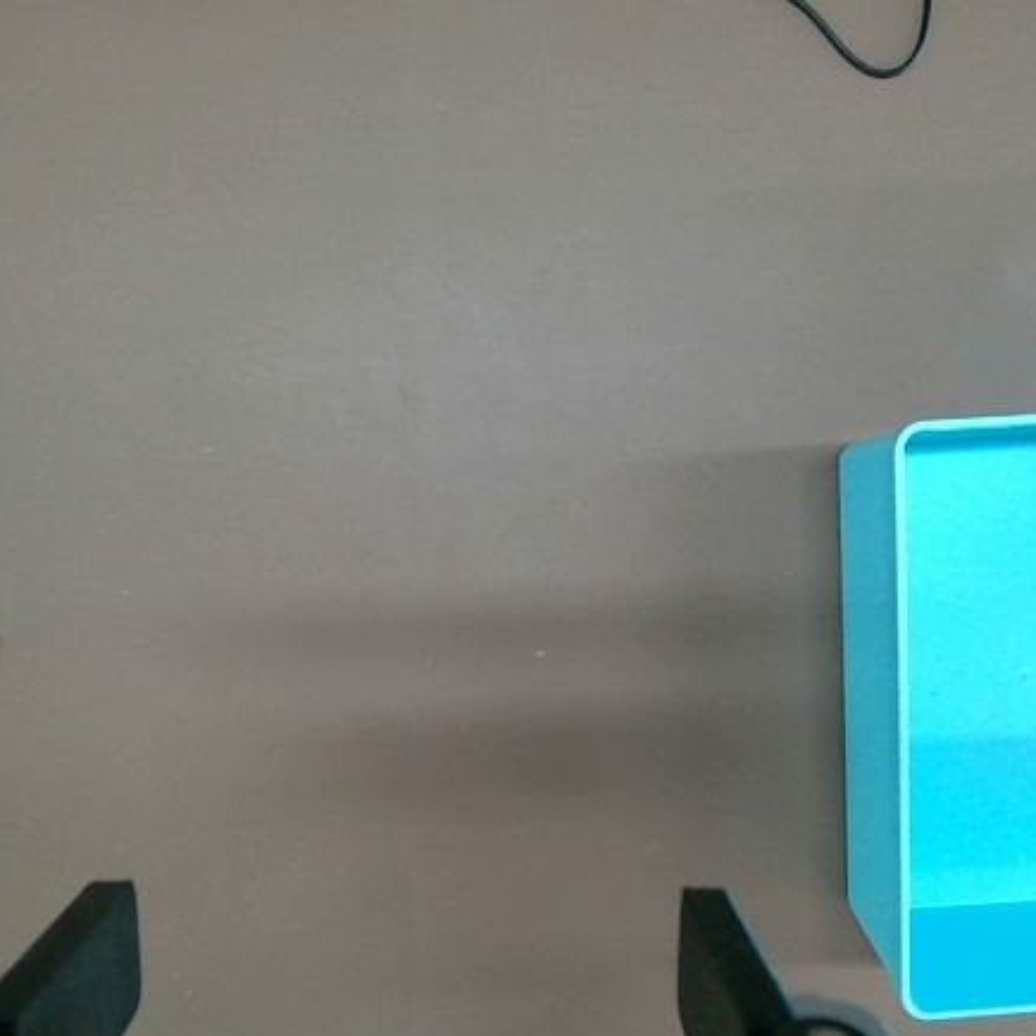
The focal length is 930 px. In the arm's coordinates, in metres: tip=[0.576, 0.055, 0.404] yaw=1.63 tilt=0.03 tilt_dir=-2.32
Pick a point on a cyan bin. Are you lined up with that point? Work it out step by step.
Cyan bin: pixel (865, 691)
Going straight down, the gripper lands at: (472, 612)
Offset right in the image ≈ 0.231 m
Offset up in the image ≈ -0.044 m
Image right, in the arm's axes = (cos(yaw), sin(yaw)) = (cos(1.63), sin(1.63)) = (-0.059, 0.998)
Image up, in the arm's axes = (-sin(yaw), cos(yaw)) = (-0.998, -0.059)
Move = offset right × image right + offset up × image up = 0.231 × (-0.059, 0.998) + (-0.044) × (-0.998, -0.059) = (0.030, 0.233) m
Target = tip + move = (0.576, 0.055) + (0.030, 0.233) = (0.606, 0.288) m
Length of the move = √(0.030² + 0.233²) = 0.235 m
Lined up (within 0.02 m)? 0.235 ≥ 0.02, so no
